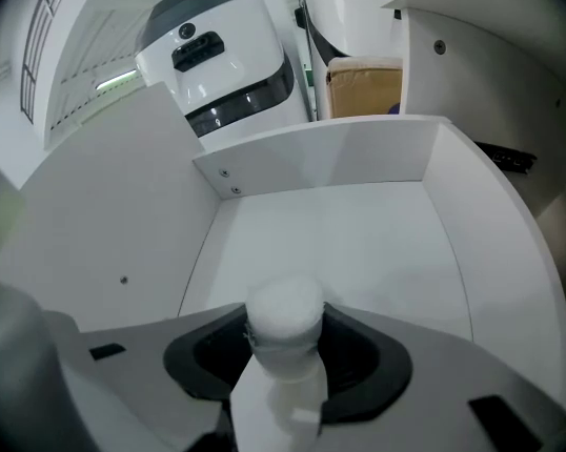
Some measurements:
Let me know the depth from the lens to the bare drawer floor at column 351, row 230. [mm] 149 mm
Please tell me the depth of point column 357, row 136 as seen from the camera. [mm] 133 mm
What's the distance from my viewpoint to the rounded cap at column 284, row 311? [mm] 75 mm
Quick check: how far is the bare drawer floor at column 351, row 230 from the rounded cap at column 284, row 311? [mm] 108 mm
